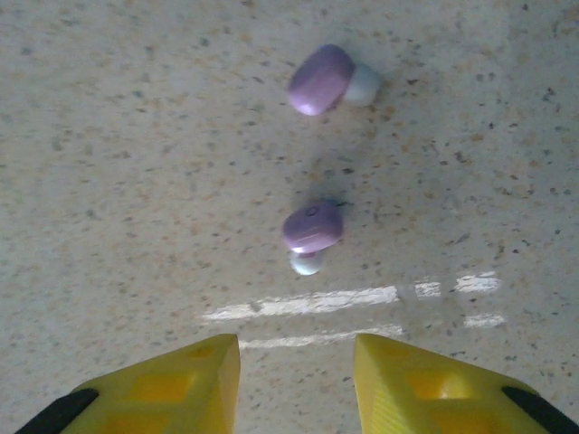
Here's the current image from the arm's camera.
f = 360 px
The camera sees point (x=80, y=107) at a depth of 5.5 inches.
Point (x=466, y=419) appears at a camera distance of 2.3 inches.
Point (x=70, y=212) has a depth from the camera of 6.2 inches.
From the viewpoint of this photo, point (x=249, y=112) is 4.8 inches away.
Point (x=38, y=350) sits 7.7 inches from the camera.
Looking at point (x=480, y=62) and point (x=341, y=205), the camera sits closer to point (x=480, y=62).
